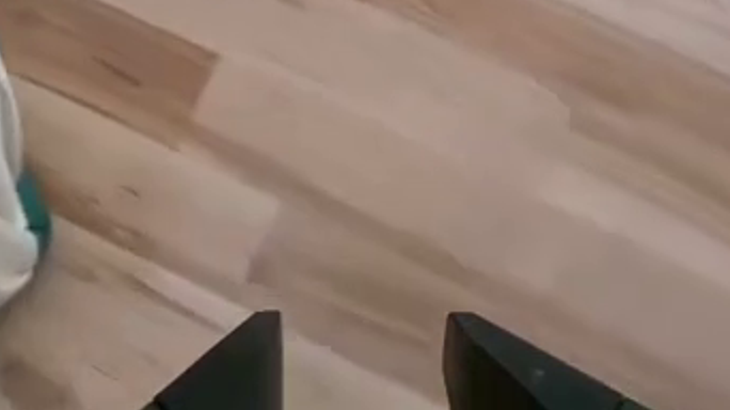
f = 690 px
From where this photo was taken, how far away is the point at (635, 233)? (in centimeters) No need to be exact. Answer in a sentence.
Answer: The estimated depth of the point at (635, 233) from the camera is 27 cm.
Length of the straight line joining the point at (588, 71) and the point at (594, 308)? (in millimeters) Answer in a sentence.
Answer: The 3D distance between the point at (588, 71) and the point at (594, 308) comes to 94 mm.
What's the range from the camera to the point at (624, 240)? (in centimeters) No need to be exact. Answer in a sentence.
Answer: The distance between the lens and the point at (624, 240) is 27 cm.
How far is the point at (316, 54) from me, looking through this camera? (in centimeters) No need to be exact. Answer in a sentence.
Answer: The point at (316, 54) appears at a camera distance of 28 cm.
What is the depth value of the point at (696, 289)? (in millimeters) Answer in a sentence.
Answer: From the lens, the point at (696, 289) is about 270 mm away.
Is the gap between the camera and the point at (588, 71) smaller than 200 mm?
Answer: No
